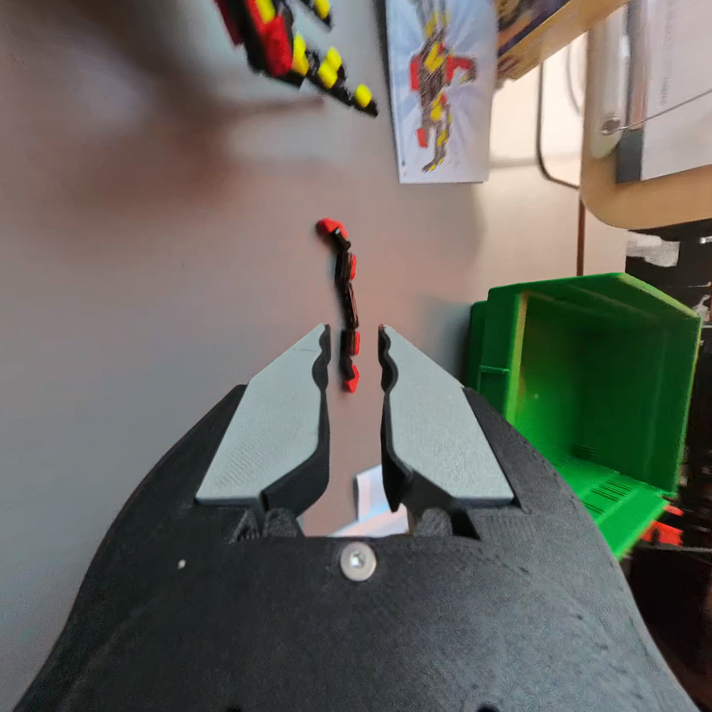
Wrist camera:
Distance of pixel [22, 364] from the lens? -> It's 11.5 cm away.
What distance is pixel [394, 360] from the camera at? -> 10.7 cm.
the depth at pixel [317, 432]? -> That's 7.8 cm.
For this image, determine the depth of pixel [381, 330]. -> Depth: 12.8 cm.
